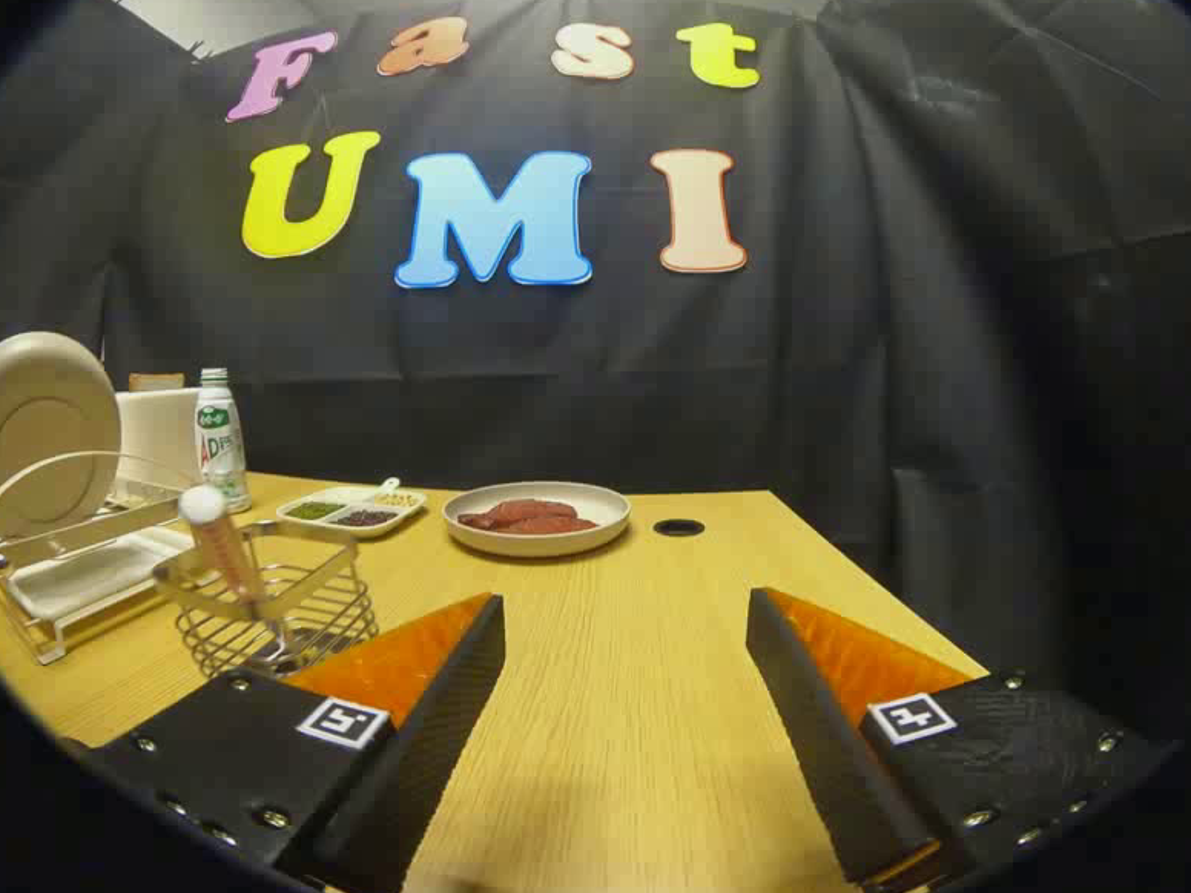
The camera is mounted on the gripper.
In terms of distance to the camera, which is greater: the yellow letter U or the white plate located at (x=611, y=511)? The yellow letter U.
